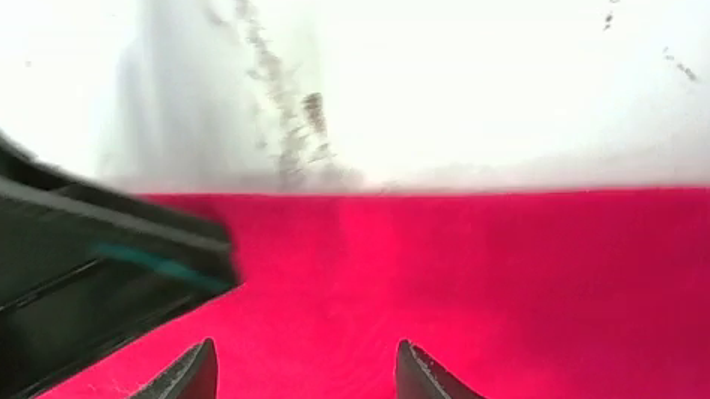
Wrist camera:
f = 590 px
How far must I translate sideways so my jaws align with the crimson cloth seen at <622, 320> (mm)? Right: 79 mm.
